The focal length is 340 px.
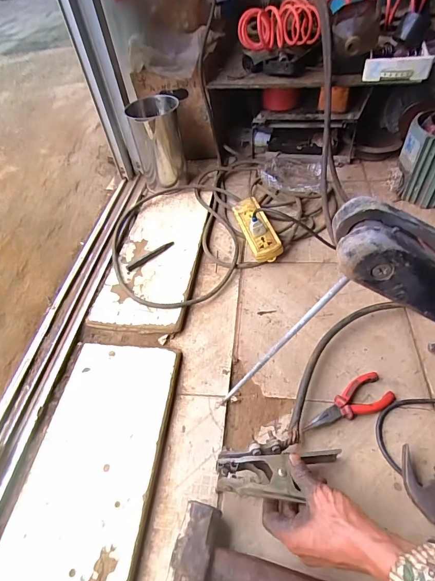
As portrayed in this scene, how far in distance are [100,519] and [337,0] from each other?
1187 millimetres

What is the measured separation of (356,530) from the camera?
329 millimetres

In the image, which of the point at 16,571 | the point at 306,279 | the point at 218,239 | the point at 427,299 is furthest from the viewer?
the point at 218,239

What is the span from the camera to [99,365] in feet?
1.902

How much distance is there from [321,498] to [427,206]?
0.669 metres

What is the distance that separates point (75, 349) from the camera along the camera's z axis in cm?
60.9

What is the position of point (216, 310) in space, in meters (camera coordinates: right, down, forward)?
(-0.002, 0.037, 0.641)

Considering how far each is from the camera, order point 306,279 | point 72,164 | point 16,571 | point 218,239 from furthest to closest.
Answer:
1. point 72,164
2. point 218,239
3. point 306,279
4. point 16,571

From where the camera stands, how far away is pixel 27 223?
804 millimetres

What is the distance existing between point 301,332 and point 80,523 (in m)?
0.422

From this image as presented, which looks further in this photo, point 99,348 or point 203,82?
point 203,82

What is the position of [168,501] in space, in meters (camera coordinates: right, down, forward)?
(-0.065, 0.280, 0.447)

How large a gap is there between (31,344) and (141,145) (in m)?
0.531

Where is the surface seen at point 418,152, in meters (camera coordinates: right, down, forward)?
(0.421, -0.288, 0.705)

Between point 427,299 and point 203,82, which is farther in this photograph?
point 203,82

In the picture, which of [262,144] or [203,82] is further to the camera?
[262,144]

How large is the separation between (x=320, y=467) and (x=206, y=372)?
8.52 inches

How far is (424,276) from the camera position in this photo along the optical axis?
0.157 meters

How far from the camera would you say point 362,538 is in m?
0.323

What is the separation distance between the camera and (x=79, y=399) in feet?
1.782

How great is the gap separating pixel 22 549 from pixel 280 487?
0.331 metres

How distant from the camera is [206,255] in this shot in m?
0.736

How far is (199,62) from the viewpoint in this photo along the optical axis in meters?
0.819
